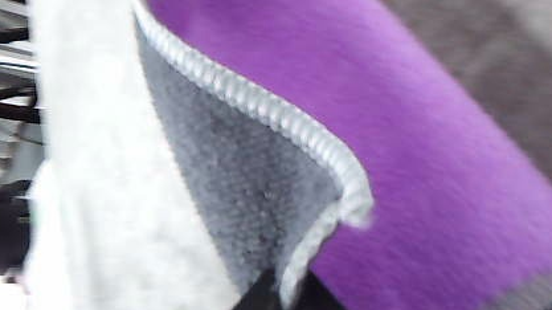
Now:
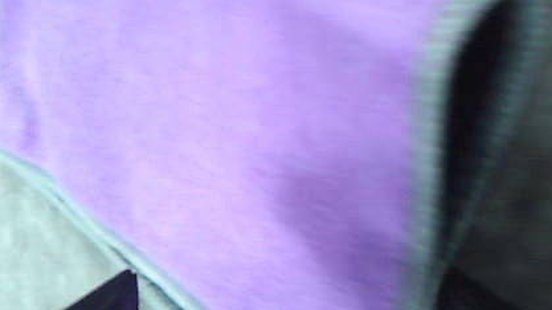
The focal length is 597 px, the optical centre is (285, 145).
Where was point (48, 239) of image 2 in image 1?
[177, 177]
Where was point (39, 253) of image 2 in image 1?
[166, 183]
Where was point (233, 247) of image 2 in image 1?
hidden
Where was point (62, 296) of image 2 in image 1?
[174, 227]
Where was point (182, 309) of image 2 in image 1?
hidden
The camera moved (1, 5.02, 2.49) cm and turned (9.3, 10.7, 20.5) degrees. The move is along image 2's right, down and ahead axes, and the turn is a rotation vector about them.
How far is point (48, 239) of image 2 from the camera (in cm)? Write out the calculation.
Match in image 1: (177, 177)
Lens distortion: small
Corrected for the turn = (177, 177) rotated by (-9.3, -10.7, -20.5) degrees = (92, 338)
Shift in y = 338 − 239 = 99 px
Pixels from centre = 338 − 145 = 193 px
Depth = (focal length × move down − pixels from centre × move ahead) ÷ shift = (597 × 5.02 − 193 × 2.49) ÷ 99 = (2996.94 − 480.57) ÷ 99 = 2516.37 ÷ 99 = 25.4 cm
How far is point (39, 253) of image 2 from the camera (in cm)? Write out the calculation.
Match in image 1: (166, 183)
Lens distortion: small
Corrected for the turn = (166, 183) rotated by (-9.3, -10.7, -20.5) degrees = (82, 349)
Shift in y = 349 − 253 = 96 px
Pixels from centre = 349 − 145 = 204 px
Depth = (focal length × move down − pixels from centre × move ahead) ÷ shift = (597 × 5.02 − 204 × 2.49) ÷ 96 = (2996.94 − 507.96) ÷ 96 = 2488.98 ÷ 96 = 25.9 cm
